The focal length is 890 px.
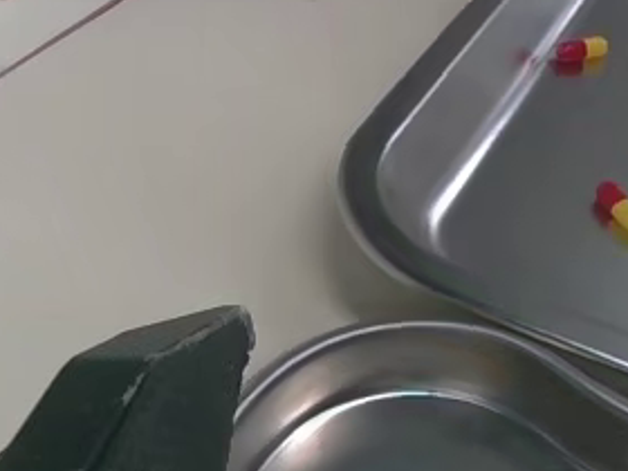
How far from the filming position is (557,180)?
0.885 ft

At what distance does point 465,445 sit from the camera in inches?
8.06

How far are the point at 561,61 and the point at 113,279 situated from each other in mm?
173

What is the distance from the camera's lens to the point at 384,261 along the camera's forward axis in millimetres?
219

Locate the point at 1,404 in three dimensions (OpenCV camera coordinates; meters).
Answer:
(-0.072, 0.040, 0.220)

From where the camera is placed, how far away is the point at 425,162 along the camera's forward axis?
0.260m

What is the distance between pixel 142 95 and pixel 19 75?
0.042 meters

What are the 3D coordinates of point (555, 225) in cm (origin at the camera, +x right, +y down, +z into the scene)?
(7.2, -0.3, 25.6)

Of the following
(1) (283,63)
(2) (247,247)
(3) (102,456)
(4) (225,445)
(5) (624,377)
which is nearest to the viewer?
(3) (102,456)

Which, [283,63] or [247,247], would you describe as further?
[283,63]

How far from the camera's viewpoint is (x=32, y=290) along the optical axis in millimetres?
245

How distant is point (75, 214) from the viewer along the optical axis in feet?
0.865

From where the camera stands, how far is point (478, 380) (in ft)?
0.689

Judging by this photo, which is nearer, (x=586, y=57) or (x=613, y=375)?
(x=613, y=375)

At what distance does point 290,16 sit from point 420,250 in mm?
143

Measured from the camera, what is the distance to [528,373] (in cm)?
20.4

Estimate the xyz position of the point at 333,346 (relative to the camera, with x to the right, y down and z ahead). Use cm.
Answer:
(0.5, 2.6, 21.1)

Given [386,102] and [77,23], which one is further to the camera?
[77,23]

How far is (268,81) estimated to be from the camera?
0.304m

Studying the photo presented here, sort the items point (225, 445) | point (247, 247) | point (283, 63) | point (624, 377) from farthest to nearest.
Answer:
point (283, 63) → point (247, 247) → point (624, 377) → point (225, 445)

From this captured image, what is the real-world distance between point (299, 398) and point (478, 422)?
43 millimetres

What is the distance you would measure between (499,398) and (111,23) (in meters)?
0.203

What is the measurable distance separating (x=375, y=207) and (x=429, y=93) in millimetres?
52
